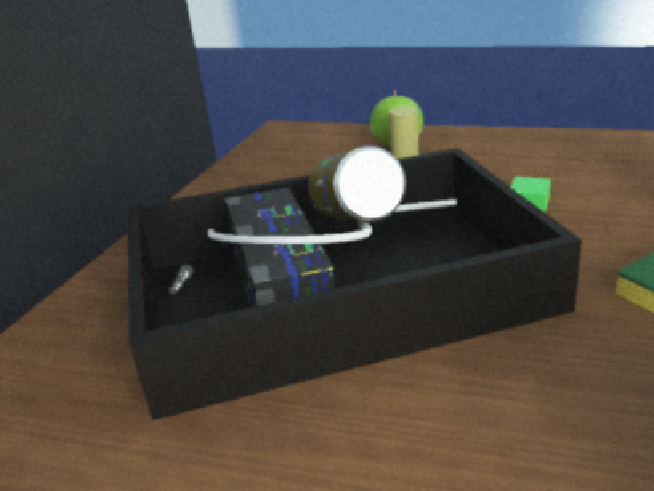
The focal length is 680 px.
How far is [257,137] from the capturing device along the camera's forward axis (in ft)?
3.738

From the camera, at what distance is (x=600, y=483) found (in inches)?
17.18

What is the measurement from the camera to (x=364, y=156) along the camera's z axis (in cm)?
59.7

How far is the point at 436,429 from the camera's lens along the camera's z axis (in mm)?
499

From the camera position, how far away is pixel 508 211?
678mm

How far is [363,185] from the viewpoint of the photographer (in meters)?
0.598

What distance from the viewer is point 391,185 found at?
0.604 meters

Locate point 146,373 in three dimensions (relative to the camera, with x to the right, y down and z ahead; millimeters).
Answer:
(-136, 96, 523)

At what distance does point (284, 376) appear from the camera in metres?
0.557

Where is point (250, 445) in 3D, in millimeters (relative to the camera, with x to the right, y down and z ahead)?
(-56, 148, 507)

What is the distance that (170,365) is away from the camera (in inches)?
20.68

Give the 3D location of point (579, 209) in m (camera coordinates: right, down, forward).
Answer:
(0.302, -0.044, 0.793)

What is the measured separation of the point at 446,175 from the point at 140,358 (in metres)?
0.433
